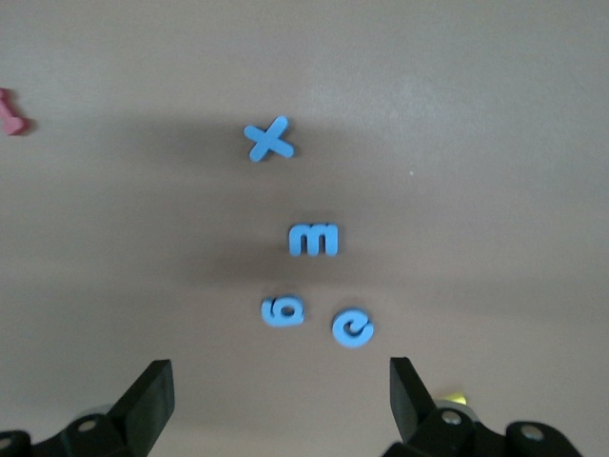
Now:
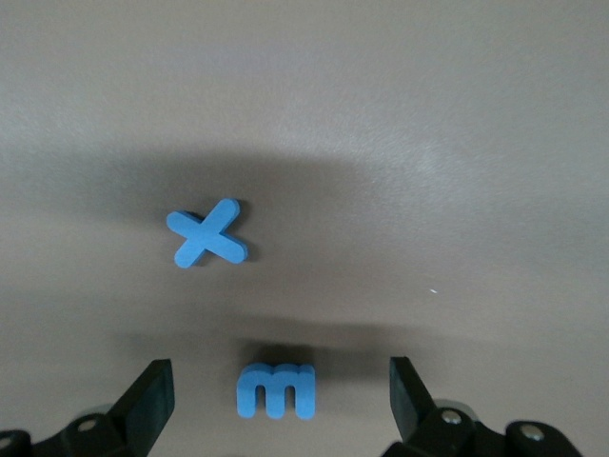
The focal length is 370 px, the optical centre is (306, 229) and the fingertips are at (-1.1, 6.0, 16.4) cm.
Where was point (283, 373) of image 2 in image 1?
[317, 225]
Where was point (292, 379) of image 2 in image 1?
[323, 229]
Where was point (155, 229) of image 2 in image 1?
[237, 138]
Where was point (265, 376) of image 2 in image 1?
[306, 228]
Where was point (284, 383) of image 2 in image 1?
[318, 232]
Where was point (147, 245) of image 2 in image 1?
[232, 147]
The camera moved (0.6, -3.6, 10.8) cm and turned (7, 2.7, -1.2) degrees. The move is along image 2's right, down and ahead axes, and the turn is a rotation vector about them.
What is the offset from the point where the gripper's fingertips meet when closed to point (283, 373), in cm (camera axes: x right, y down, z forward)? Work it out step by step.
Same point in image 1: (317, 225)
Lens distortion: small
With the camera's turn undone = (317, 225) rotated by (-7, -2.7, 1.2) degrees = (299, 270)
Parallax in y = 270 - 373 = -103 px
Pixels from centre = 270 - 229 = 41 px
Depth = (focal length · move down - pixels from centre · move ahead) / parallax = (370 · (-3.6) - 41 · 10.8) / (-103) = (-1332 - 442.8) / (-103) = -1774.8 / (-103) = 17.2 cm
Right of the camera = (x - centre x) · depth / focal length = (283 - 306) · 17.2 / 370 = -1.1 cm
Down from the camera = (y - centre y) · depth / focal length = (373 - 229) · 17.2 / 370 = 6.7 cm
From the fingertips = (right, down, depth) - fingertips = (-1.1, 6.7, 17.2) - (-1.1, 6.0, 16.4) = (0.0, 0.7, 0.8) cm
Would the fingertips close on that exact spot? maybe
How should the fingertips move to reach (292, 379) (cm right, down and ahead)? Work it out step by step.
Same point in image 1: (323, 229)
Lens distortion: small
With the camera's turn undone = (323, 229) rotated by (-7, -2.7, 1.2) degrees = (305, 275)
Parallax in y = 275 - 379 = -104 px
Pixels from centre = 275 - 229 = 46 px
Depth = (focal length · move down - pixels from centre · move ahead) / parallax = (370 · (-3.6) - 46 · 10.8) / (-104) = (-1332 - 496.8) / (-104) = -1828.8 / (-104) = 17.6 cm
Right of the camera = (x - centre x) · depth / focal length = (292 - 306) · 17.6 / 370 = -0.7 cm
Down from the camera = (y - centre y) · depth / focal length = (379 - 229) · 17.6 / 370 = 7.1 cm
From the fingertips = (right, down, depth) - fingertips = (-0.7, 7.1, 17.6) - (-1.1, 6.0, 16.4) = (0.4, 1.1, 1.2) cm
Would the fingertips close on that exact spot? maybe
